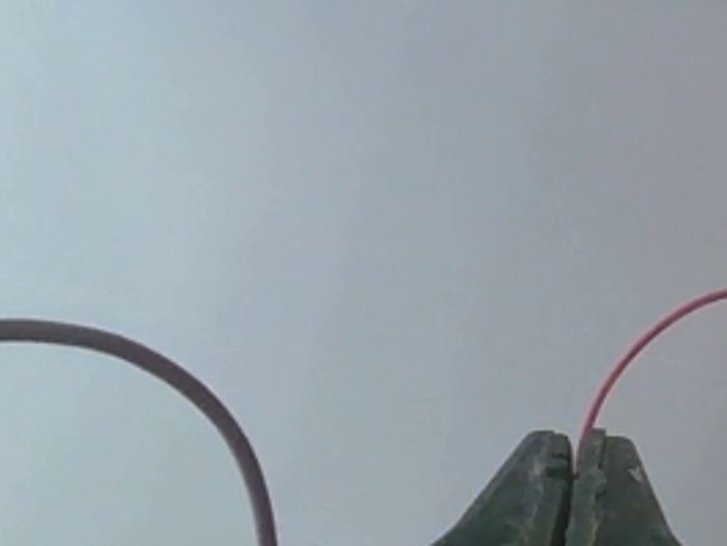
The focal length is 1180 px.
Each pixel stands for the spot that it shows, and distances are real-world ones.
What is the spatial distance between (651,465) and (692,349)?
0.098 metres

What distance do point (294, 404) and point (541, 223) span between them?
0.241 meters

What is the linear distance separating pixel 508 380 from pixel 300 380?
0.160 m

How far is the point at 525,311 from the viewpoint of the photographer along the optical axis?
93.3 centimetres

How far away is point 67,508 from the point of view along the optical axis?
92.5 centimetres

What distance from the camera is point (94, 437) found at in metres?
0.937

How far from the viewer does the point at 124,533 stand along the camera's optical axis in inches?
36.08

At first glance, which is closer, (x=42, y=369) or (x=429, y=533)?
(x=429, y=533)

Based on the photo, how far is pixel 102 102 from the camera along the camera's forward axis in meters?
1.017

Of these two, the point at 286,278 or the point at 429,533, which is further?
the point at 286,278

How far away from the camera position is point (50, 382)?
95.2 cm

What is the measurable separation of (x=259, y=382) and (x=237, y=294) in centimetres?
7.2

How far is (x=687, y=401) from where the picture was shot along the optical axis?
0.902m

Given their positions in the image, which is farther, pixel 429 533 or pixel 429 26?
pixel 429 26

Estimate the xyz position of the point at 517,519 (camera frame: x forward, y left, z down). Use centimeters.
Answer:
(10.2, -1.4, 2.2)

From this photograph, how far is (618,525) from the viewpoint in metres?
0.099

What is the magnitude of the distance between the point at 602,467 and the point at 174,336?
85.9 centimetres

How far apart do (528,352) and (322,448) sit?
174 mm

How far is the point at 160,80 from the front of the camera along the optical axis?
1017 millimetres

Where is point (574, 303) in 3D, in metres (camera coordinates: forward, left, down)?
(0.931, -0.170, 0.024)

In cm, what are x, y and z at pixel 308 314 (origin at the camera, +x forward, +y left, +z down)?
(95.2, 3.8, 3.3)
